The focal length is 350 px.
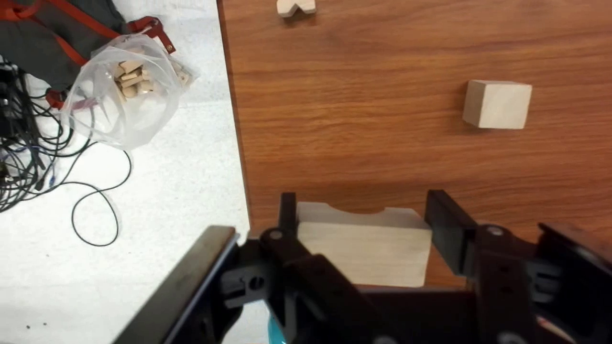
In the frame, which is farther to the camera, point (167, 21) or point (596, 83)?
point (167, 21)

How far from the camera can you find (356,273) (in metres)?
0.149

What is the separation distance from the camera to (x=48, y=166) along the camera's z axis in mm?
1085

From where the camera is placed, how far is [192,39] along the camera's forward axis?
3.139 feet

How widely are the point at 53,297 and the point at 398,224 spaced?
1515 mm

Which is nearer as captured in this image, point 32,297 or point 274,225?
point 274,225

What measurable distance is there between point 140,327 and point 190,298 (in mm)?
14

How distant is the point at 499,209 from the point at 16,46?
111.0 centimetres

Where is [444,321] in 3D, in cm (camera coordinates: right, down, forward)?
(3.4, 3.7, 8.7)

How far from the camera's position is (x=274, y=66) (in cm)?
25.0

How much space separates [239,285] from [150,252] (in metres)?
1.193

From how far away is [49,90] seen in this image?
96.4cm

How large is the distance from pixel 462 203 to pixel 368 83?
118 mm

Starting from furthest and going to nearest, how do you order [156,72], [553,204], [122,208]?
[122,208], [156,72], [553,204]

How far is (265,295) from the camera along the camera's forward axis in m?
0.118

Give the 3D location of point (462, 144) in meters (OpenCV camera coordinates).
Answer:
(0.115, -0.021, 0.257)

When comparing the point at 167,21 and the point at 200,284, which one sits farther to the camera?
the point at 167,21

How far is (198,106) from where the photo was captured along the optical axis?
39.89 inches

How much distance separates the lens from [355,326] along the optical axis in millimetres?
75

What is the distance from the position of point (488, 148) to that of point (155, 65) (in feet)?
2.231

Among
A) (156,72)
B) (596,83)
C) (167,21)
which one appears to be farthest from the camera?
(167,21)

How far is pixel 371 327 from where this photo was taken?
0.074 meters

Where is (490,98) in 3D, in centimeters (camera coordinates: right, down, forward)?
(11.5, -4.6, 21.7)
